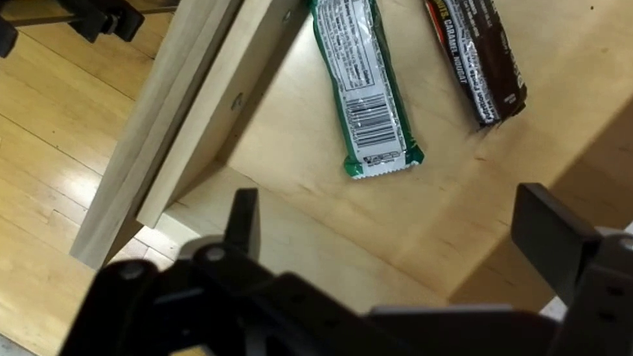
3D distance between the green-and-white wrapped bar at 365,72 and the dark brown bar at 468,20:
0.064 m.
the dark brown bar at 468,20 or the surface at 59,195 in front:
The dark brown bar at 468,20.
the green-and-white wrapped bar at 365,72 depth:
0.285 m.
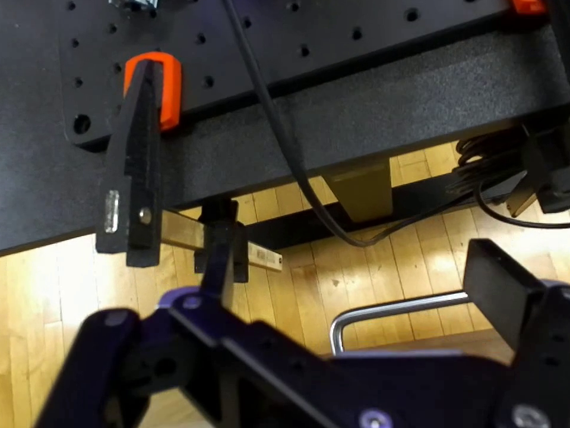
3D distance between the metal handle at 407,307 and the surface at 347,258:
0.706 m.
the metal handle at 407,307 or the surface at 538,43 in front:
The surface at 538,43.
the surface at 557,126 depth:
0.214 m.
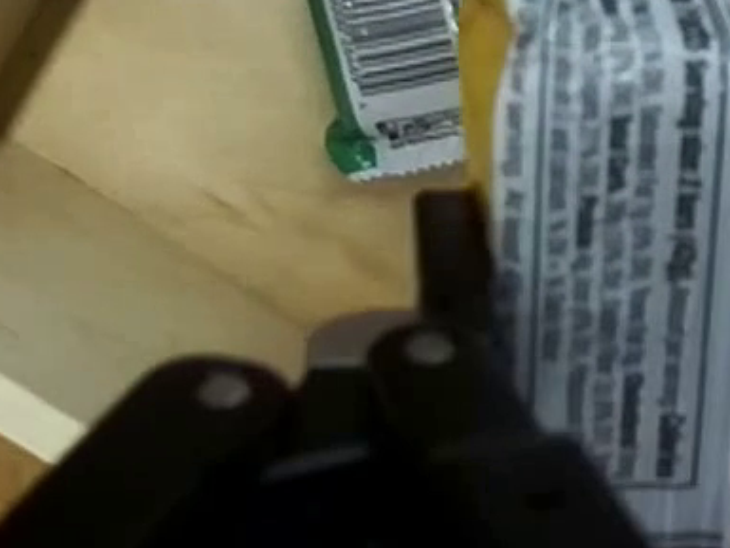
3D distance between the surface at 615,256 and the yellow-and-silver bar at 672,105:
0.018 m.
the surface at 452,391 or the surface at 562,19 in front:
The surface at 452,391.
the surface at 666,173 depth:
0.144 m.
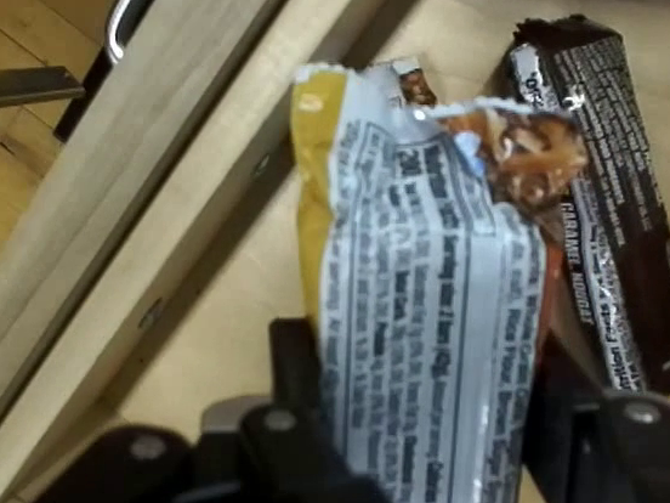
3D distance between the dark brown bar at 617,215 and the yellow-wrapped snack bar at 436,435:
0.143 m.
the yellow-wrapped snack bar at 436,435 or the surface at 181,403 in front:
The yellow-wrapped snack bar at 436,435.
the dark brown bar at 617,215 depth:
0.268 m.
